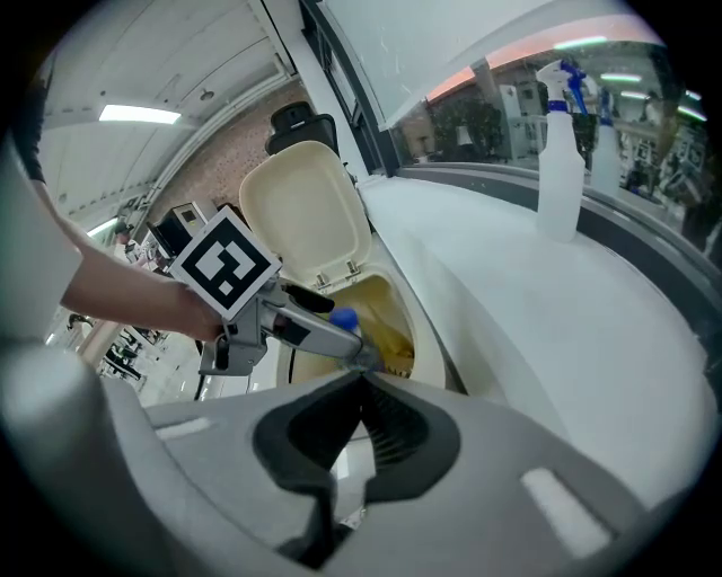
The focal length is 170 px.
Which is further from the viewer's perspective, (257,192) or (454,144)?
(454,144)

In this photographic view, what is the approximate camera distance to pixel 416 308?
0.205 metres

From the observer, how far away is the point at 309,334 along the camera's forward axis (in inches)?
6.11

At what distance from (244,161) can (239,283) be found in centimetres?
377.8

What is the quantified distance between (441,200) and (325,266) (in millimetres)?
437

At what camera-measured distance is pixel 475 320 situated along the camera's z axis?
8.42 inches

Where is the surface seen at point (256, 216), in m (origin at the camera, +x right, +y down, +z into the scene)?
(-0.189, -0.124, 0.259)

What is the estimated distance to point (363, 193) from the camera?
1.124m

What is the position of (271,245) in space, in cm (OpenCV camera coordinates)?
(-17.2, -7.9, 29.0)

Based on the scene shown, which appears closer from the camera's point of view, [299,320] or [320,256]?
[299,320]

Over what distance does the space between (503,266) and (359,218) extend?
246 millimetres

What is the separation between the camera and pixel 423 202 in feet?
1.730

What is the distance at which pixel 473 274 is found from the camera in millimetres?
227

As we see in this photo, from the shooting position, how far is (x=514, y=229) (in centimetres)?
25.9

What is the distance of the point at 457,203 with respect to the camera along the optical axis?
428 millimetres

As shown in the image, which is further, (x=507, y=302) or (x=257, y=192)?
(x=257, y=192)

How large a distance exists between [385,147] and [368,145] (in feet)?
3.134
